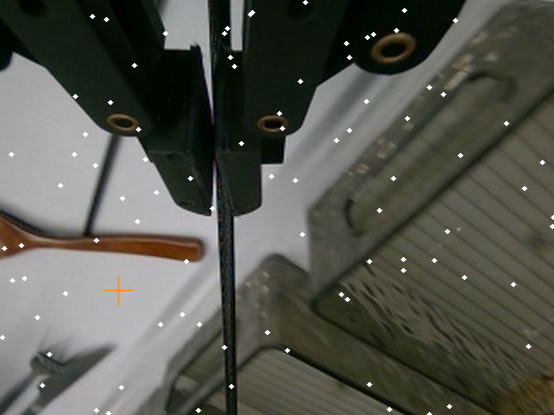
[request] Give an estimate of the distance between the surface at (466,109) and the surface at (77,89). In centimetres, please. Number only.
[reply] 14.6
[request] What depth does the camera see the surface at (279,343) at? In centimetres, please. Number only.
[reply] 18.6
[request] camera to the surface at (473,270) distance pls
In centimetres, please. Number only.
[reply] 25.6
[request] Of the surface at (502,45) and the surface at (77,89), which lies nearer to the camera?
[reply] surface at (77,89)
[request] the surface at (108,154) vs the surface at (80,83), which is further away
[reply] surface at (108,154)
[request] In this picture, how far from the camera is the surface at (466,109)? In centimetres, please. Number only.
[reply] 15.5
